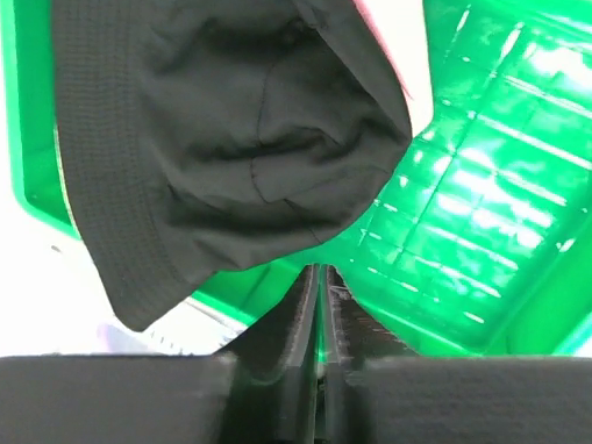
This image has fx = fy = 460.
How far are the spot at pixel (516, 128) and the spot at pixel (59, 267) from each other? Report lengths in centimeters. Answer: The distance is about 43.4 centimeters.
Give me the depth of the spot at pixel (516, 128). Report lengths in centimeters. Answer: 24.8 centimeters from the camera.
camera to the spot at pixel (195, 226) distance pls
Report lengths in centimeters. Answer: It's about 27.8 centimeters away.
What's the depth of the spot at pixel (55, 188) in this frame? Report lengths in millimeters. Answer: Roughly 344 millimeters.
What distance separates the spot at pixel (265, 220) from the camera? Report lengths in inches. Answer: It's 10.9 inches away.
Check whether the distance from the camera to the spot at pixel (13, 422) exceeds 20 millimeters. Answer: Yes
